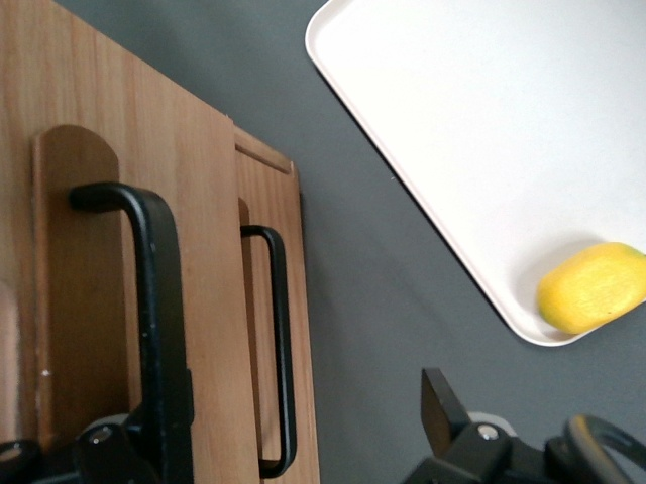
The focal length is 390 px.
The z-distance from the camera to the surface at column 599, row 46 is 31.6 cm.
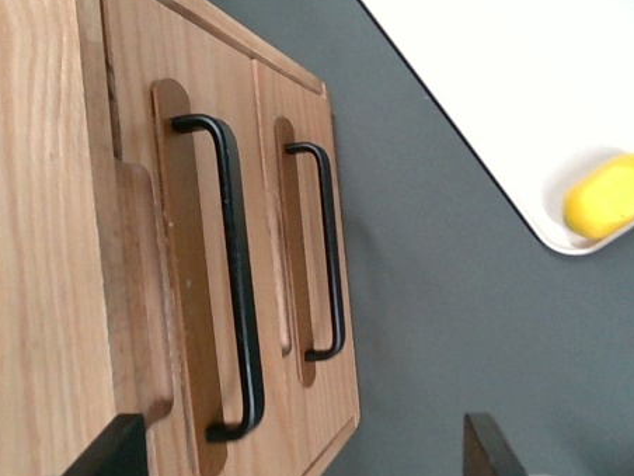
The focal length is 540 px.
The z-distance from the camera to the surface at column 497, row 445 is 11.8 cm.
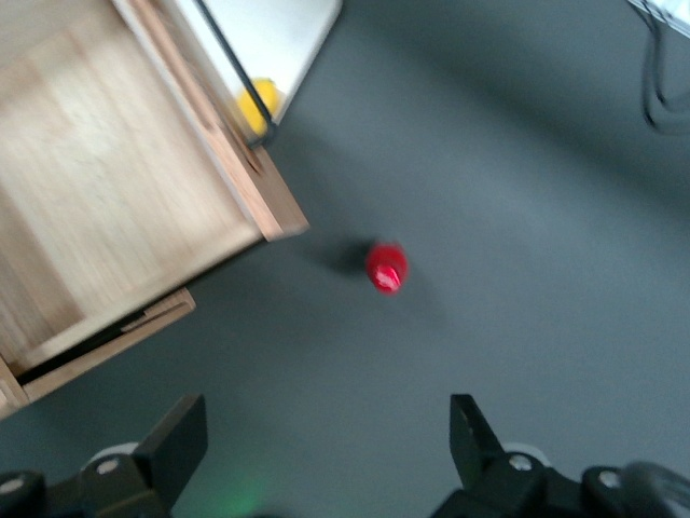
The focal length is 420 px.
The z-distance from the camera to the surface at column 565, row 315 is 61.9 cm.
